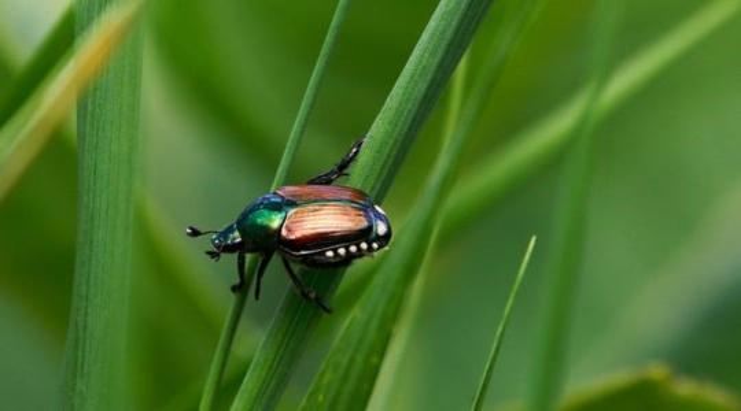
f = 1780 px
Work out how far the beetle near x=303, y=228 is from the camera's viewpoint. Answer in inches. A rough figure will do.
4 in.
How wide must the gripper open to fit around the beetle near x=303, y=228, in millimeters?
8 mm.
